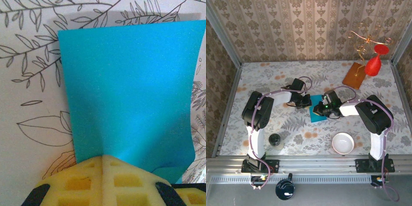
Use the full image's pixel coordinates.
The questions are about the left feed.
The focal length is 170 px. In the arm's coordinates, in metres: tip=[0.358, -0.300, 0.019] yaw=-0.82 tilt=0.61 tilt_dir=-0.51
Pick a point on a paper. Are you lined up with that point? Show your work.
Paper: pixel (132, 85)
Spot straight below the gripper: (101, 163)
Error right in the image ≈ 0.017 m
Error up in the image ≈ 0.043 m
Image right, in the arm's axes = (cos(yaw), sin(yaw)) = (cos(-0.82), sin(-0.82)) = (0.682, -0.731)
Image up, in the arm's axes = (-sin(yaw), cos(yaw)) = (0.731, 0.682)
Move = error right × image right + error up × image up = 0.017 × (0.682, -0.731) + 0.043 × (0.731, 0.682) = (0.043, 0.017) m
Goal = tip + move = (0.358, -0.300) + (0.043, 0.017) = (0.401, -0.283) m
Length of the move = √(0.043² + 0.017²) = 0.046 m
Lined up (within 0.02 m)? 0.046 ≥ 0.02, so no
